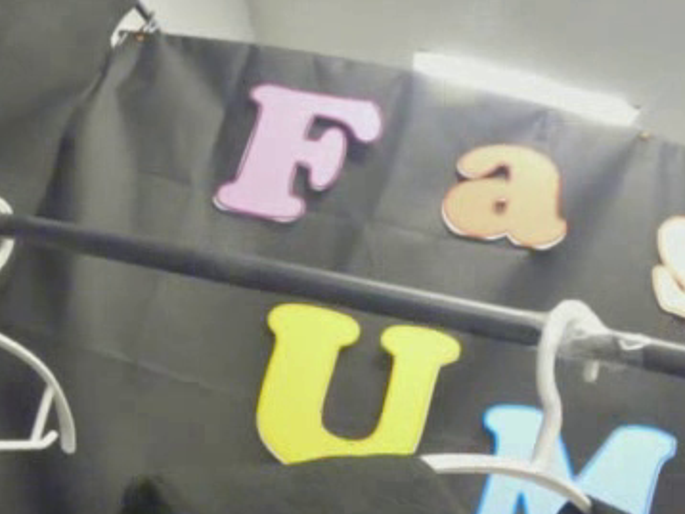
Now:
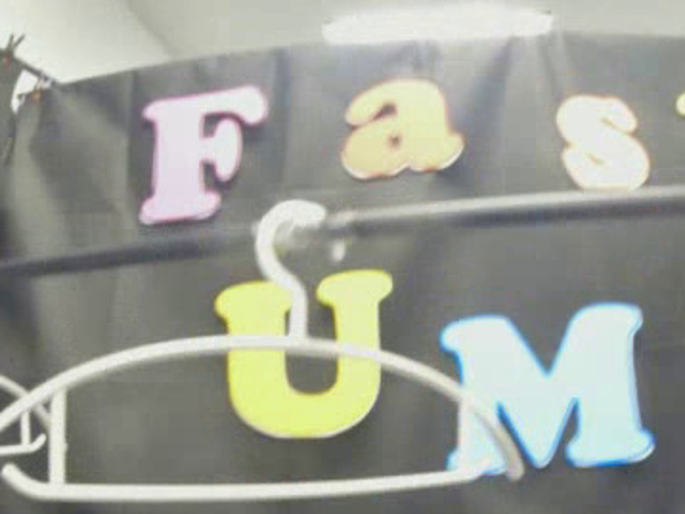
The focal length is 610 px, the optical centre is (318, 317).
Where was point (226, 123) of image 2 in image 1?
[335, 132]
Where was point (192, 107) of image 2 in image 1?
[304, 104]
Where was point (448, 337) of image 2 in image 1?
[493, 417]
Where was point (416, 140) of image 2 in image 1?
[521, 212]
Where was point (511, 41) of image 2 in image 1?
[636, 140]
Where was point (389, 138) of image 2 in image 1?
[495, 201]
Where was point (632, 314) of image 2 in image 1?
[667, 442]
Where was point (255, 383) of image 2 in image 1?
[287, 408]
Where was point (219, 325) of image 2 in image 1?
[266, 339]
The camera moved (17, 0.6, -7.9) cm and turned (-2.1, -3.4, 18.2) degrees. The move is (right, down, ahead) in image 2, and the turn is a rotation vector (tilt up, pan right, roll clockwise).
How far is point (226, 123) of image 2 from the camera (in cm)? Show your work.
Match in image 1: (335, 132)
Lens distortion: too large to triangulate
Depth ≈ 134.7 cm
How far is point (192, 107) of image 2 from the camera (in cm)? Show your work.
Match in image 1: (304, 104)
Lens distortion: too large to triangulate
Depth ≈ 138.3 cm
